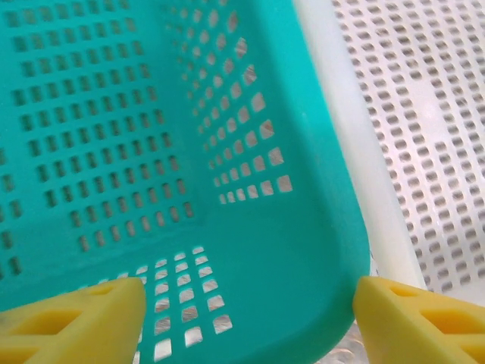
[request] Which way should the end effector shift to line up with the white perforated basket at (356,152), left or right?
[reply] right
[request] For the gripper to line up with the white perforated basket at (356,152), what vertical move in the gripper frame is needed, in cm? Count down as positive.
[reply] -0.2
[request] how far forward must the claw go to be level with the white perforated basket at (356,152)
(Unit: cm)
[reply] 12.6
